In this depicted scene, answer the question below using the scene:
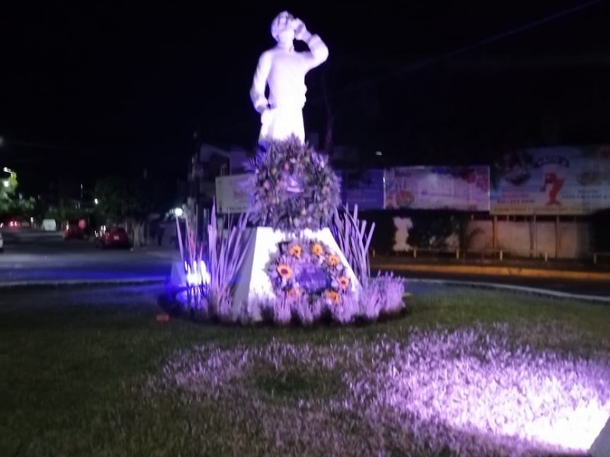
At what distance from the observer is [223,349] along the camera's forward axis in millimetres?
8562

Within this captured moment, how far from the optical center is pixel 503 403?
661cm

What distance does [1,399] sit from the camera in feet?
22.2

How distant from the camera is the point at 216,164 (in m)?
44.4

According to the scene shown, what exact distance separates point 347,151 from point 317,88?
2657 mm

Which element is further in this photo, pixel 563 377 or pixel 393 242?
pixel 393 242

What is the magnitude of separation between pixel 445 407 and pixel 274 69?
6.87 metres

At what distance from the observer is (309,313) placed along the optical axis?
1053cm

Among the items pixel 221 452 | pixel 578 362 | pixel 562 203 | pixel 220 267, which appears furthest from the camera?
pixel 562 203

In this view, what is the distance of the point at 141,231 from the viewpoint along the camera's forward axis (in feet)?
170

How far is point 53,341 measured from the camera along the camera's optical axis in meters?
9.50

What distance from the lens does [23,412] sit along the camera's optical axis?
20.7 ft

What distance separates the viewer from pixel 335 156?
32094mm

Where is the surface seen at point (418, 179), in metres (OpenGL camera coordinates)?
(4.22, 1.82, -30.41)

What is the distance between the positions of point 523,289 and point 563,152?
40.2 ft

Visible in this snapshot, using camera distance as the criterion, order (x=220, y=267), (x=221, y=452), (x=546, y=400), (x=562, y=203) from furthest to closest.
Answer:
(x=562, y=203), (x=220, y=267), (x=546, y=400), (x=221, y=452)

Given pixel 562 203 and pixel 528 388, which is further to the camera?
pixel 562 203

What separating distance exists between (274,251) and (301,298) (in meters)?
0.89

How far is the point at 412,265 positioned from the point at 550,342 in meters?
18.2

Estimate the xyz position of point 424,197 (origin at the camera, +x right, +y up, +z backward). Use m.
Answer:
(4.41, 1.14, -30.36)

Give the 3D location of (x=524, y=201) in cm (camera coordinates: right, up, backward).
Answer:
(744, 92, -2789)

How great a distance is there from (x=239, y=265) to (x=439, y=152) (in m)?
18.5
